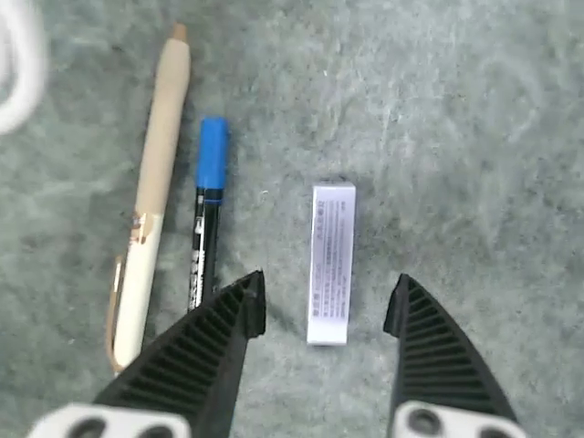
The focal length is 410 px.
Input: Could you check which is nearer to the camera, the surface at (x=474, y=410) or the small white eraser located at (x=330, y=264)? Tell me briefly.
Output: The surface at (x=474, y=410) is nearer the lens.
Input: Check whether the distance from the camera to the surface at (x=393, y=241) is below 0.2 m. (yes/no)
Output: Yes.
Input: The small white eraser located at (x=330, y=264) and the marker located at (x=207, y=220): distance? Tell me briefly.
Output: Best guess: 0.049 m.
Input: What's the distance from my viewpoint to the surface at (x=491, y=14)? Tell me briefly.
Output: Looks like 0.148 m.
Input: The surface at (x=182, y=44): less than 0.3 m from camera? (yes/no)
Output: Yes.
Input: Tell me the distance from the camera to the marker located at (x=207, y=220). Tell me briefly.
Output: The marker located at (x=207, y=220) sits about 0.155 m away.
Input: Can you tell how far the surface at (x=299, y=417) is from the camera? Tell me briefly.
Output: 0.177 m or so.
